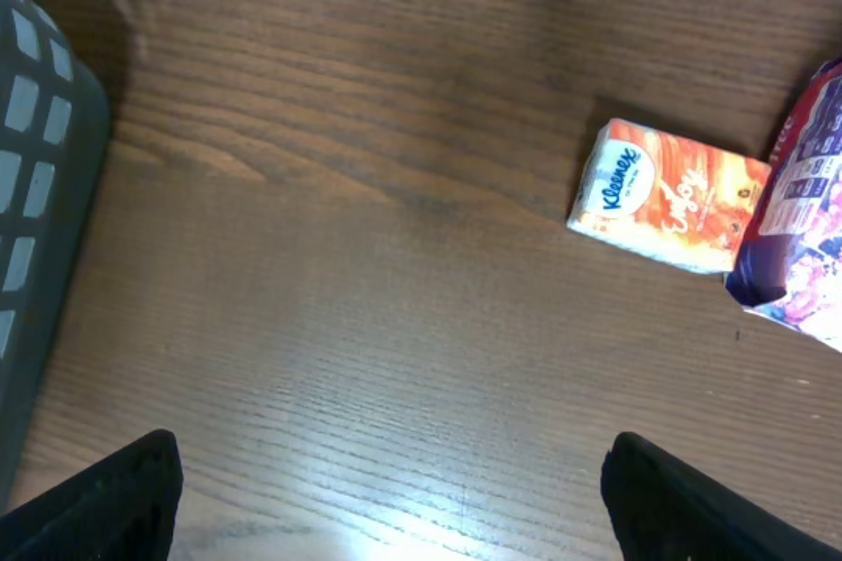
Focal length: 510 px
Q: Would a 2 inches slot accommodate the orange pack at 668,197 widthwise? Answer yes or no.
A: no
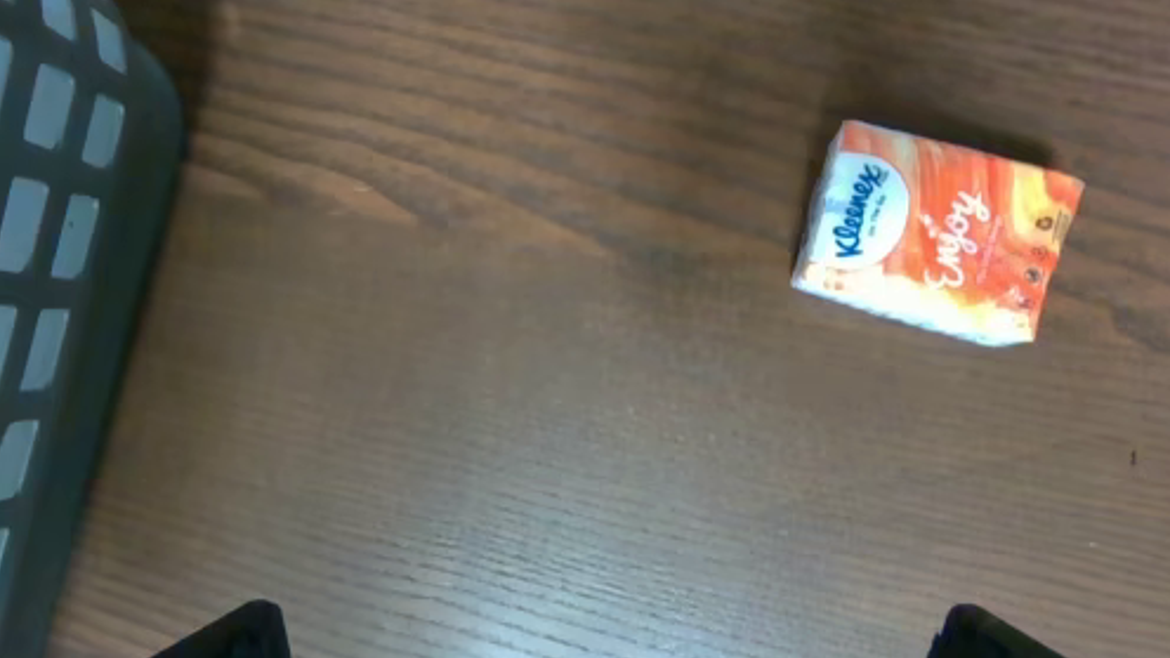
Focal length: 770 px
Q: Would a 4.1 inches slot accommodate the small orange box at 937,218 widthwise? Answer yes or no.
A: yes
